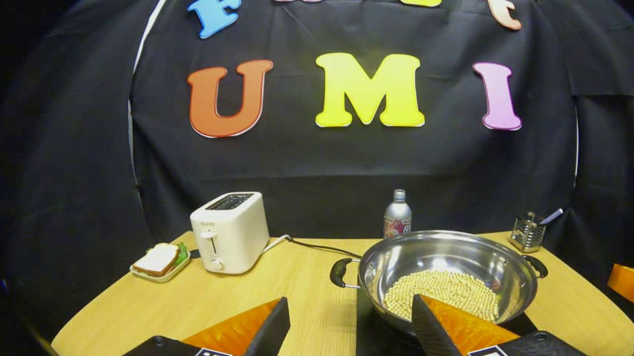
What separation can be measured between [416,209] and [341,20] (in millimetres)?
809

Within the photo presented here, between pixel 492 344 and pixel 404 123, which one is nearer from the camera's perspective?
pixel 492 344

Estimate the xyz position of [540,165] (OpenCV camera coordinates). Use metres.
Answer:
(0.773, -0.075, 0.587)

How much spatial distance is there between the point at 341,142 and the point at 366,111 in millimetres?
141

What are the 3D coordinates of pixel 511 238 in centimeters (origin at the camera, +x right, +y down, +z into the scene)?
(55.0, 18.8, 51.0)

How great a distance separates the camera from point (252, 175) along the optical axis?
80.2 centimetres

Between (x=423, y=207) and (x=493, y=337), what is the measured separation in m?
0.754

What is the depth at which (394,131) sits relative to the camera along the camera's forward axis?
0.744 meters

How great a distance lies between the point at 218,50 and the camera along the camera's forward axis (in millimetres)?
724

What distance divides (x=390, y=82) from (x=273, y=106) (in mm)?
388

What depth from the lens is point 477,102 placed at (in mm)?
650

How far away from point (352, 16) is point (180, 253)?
0.994 m

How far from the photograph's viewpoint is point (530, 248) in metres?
0.432

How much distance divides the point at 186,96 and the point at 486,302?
1.040 metres

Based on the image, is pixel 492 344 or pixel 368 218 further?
pixel 368 218

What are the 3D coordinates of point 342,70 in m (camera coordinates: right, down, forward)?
(0.069, -0.401, 0.720)

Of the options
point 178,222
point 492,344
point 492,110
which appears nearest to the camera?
point 492,344

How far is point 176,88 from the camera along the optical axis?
29.40 inches

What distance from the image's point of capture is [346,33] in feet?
2.290

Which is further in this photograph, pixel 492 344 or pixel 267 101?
pixel 267 101

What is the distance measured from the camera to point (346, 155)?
2.547 ft

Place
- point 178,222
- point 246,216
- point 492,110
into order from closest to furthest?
point 246,216 → point 492,110 → point 178,222

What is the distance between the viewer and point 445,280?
0.323 meters
